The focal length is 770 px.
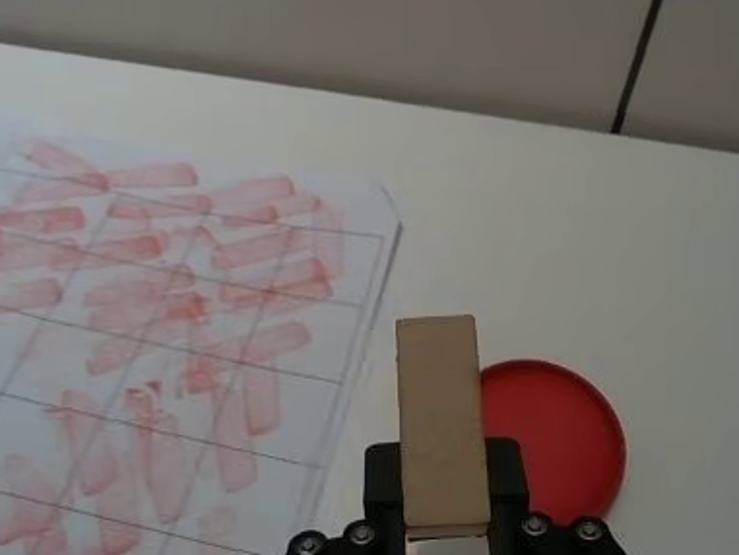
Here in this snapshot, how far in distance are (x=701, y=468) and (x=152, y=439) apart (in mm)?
196

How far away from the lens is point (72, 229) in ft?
1.05

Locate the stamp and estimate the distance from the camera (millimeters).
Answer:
(443, 420), 163 millimeters

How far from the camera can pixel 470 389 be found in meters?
0.17

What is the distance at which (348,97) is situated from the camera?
371 mm

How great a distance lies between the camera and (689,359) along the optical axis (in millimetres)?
291

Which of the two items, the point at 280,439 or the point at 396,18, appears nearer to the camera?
the point at 280,439

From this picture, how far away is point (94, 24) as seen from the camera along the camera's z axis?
1.339ft

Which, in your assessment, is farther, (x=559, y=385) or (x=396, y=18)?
(x=396, y=18)

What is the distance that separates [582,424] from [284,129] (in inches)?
7.38

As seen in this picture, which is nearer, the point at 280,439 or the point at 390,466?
the point at 390,466

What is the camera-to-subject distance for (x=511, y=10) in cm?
34.8

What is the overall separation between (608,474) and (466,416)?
0.431 ft

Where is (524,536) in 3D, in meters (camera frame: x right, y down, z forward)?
(0.030, 0.050, 0.146)

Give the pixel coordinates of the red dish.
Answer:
(559, 435)

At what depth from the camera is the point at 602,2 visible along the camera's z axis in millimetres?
335

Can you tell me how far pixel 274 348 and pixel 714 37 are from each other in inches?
9.46

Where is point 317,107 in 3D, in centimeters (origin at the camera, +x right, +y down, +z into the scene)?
(-2.5, -8.1, 36.6)

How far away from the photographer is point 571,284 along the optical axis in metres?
0.31
